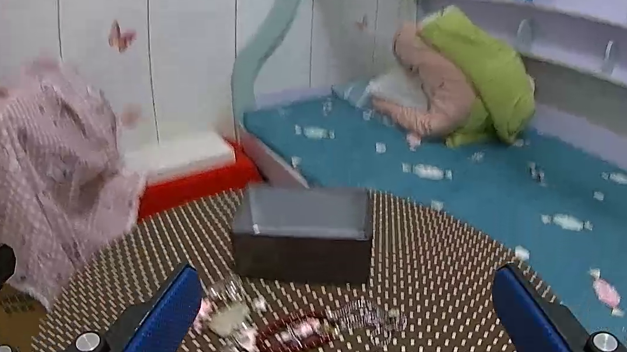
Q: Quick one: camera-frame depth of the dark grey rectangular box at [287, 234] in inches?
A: 13.3 inches.
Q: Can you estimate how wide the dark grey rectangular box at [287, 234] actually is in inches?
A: 5.4 inches.
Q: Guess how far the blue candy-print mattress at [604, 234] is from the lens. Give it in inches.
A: 34.0 inches.
